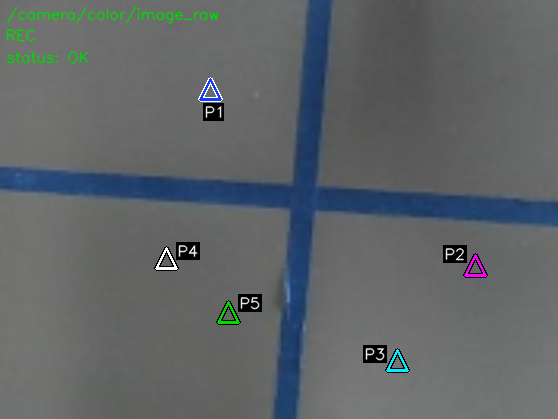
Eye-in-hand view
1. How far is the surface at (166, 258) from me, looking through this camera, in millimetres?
358 millimetres
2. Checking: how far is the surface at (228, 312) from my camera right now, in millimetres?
352 millimetres
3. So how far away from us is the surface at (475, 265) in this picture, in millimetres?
340 millimetres
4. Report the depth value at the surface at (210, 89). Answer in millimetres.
362 millimetres
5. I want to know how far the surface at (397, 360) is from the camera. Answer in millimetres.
341 millimetres
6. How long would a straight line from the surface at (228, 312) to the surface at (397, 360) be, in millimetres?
72 millimetres
